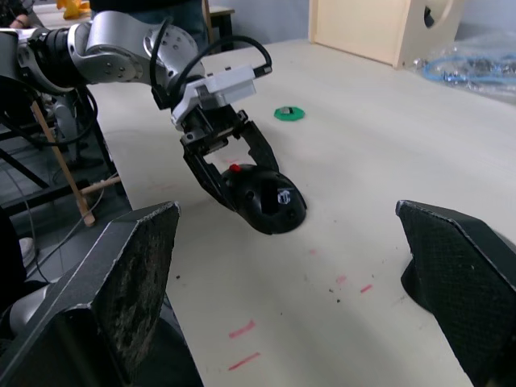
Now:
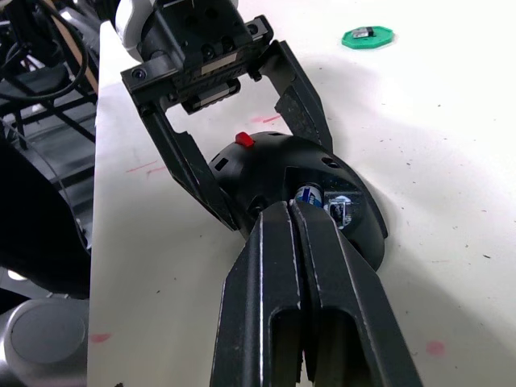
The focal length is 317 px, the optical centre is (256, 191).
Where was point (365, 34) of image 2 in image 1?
[288, 111]
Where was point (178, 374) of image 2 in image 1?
[209, 268]
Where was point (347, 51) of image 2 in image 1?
[277, 121]
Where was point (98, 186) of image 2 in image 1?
[131, 196]
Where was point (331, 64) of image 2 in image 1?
[268, 127]
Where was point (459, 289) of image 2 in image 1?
[330, 227]
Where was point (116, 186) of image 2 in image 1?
[143, 196]
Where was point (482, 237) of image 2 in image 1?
[341, 208]
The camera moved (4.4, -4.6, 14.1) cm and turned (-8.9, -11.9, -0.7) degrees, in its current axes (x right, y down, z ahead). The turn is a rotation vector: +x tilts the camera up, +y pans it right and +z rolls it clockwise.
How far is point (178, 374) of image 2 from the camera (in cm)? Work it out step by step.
Same point in image 1: (209, 268)
Lens distortion: small
With the camera's turn undone = (209, 268) rotated by (8.9, 11.9, 0.7) degrees = (275, 217)
Disparity in y = 217 − 374 = -157 px
Pixels from centre = 217 − 191 = 26 px
Depth = (focal length × move down − pixels from centre × move ahead) ÷ disparity = (317 × (-4.6) − 26 × 14.1) ÷ (-157) = (-1458.2 − 366.6) ÷ (-157) = -1824.8 ÷ (-157) = 11.6 cm
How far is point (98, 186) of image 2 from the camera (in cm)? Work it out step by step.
Same point in image 1: (131, 196)
Lens distortion: small
With the camera's turn undone = (131, 196) rotated by (8.9, 11.9, 0.7) degrees = (202, 146)
Disparity in x = 202 − 98 = 104 px
Pixels from centre = 202 − 256 = -54 px
Depth = (focal length × move right − pixels from centre × move ahead) ÷ disparity = (317 × 4.4 − (-54) × 14.1) ÷ 104 = (1394.8 − (-761.4)) ÷ 104 = 2156.2 ÷ 104 = 20.7 cm
